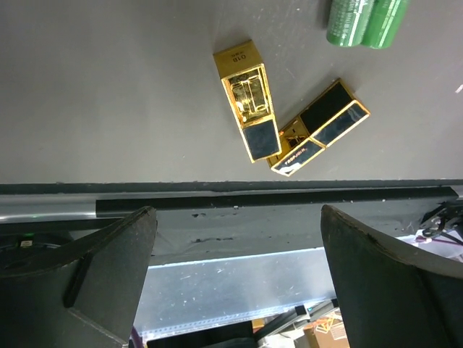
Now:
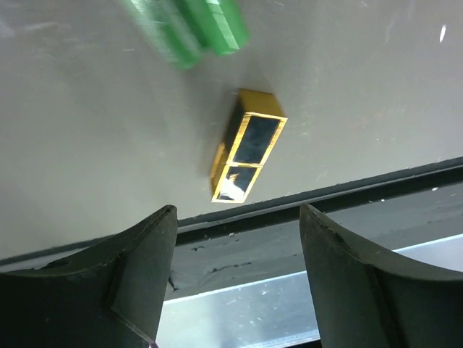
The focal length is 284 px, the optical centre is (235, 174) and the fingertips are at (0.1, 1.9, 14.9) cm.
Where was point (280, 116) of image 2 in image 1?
[367, 110]
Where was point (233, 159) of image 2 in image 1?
[314, 135]
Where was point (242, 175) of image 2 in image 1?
[307, 151]
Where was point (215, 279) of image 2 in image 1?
[193, 250]
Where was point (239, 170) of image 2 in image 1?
[310, 145]
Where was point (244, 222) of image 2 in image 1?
[246, 198]
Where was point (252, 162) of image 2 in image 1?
[323, 141]
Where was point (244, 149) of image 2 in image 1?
[328, 129]
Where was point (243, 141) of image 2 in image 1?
[333, 122]
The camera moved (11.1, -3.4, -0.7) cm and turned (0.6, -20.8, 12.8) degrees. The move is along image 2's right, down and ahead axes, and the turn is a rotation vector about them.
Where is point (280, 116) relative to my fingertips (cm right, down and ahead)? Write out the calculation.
Match in image 1: (367, 110)
Lens distortion: small
Corrected for the turn = (367, 110) rotated by (-0.6, 20.8, -12.8) degrees = (499, 47)
Disparity in x = 499 - 280 = 219 px
Pixels from centre = 499 - 235 = 264 px
Depth = (focal length * move right - pixels from centre * move ahead) / disparity = (284 * 11.1 - 264 * (-0.7)) / 219 = (3152.4 - (-184.8)) / 219 = 3337.2 / 219 = 15.2 cm
Right of the camera = (x - centre x) * depth / focal length = (280 - 235) * 15.2 / 284 = 2.4 cm
Down from the camera = (y - centre y) * depth / focal length = (116 - 174) * 15.2 / 284 = -3.1 cm
Offset = (right, down, depth) - fingertips = (2.4, -3.1, 15.2) - (0.1, 1.9, 14.9) = (2.3, -5.0, 0.3) cm
If I closed now, would that point be between the fingertips? no
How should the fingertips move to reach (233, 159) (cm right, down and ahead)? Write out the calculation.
Match in image 1: (314, 135)
Lens distortion: small
Corrected for the turn = (314, 135) rotated by (-0.6, 20.8, -12.8) degrees = (429, 98)
Disparity in x = 429 - 233 = 196 px
Pixels from centre = 429 - 235 = 194 px
Depth = (focal length * move right - pixels from centre * move ahead) / disparity = (284 * 11.1 - 194 * (-0.7)) / 196 = (3152.4 - (-135.8)) / 196 = 3288.2 / 196 = 16.8 cm
Right of the camera = (x - centre x) * depth / focal length = (233 - 235) * 16.8 / 284 = -0.1 cm
Down from the camera = (y - centre y) * depth / focal length = (159 - 174) * 16.8 / 284 = -0.9 cm
Offset = (right, down, depth) - fingertips = (-0.1, -0.9, 16.8) - (0.1, 1.9, 14.9) = (-0.2, -2.8, 1.9) cm
If I closed now, would that point be between the fingertips? no
